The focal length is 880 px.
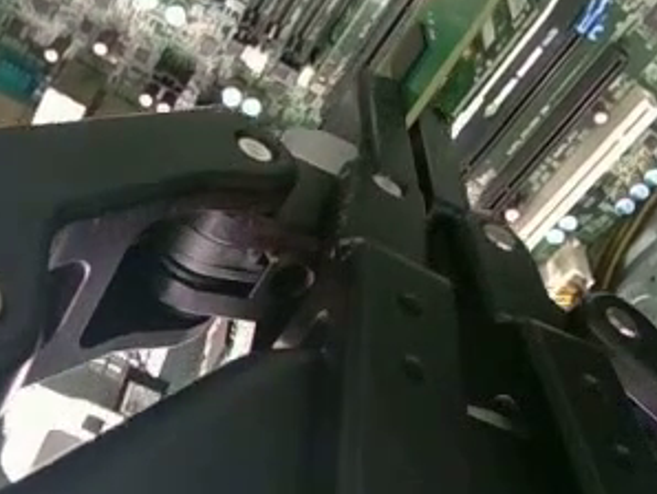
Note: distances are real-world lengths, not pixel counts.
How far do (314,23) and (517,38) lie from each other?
0.102 metres

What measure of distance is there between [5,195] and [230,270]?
36 millimetres

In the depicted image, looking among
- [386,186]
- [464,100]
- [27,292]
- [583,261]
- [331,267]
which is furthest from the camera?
[583,261]

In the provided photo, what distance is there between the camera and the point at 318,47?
34.7 centimetres

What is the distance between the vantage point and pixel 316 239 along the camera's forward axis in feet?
0.384

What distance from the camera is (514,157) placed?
37.3 centimetres

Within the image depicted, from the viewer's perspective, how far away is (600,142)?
351 mm

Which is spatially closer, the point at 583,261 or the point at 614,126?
the point at 614,126

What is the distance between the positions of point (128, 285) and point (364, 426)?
0.146 ft

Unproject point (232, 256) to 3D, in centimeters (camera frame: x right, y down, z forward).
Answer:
(-1.2, 0.1, 11.3)

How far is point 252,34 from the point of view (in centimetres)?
34.5

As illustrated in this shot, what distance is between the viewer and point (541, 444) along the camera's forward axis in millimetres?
90

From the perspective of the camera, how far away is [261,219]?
0.113 m

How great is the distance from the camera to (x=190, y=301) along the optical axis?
0.361ft

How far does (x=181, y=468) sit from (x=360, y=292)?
2.8cm

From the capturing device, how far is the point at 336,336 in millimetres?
88

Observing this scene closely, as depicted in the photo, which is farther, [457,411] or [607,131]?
[607,131]

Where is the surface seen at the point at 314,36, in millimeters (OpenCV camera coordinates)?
(-6, -85, 346)

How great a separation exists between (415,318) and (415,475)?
2.3 cm

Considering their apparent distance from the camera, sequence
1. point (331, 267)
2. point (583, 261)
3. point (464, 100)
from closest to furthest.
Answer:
point (331, 267) < point (464, 100) < point (583, 261)

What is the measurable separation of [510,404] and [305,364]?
27mm

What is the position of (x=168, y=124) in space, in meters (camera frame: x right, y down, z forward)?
(-0.020, -0.015, 0.109)

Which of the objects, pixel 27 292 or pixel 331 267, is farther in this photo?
pixel 331 267
